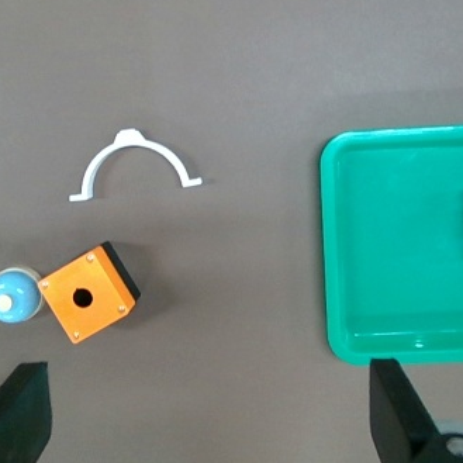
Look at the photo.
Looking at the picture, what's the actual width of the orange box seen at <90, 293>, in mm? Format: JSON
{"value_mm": 87}
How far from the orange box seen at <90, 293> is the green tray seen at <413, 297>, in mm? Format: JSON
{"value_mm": 365}
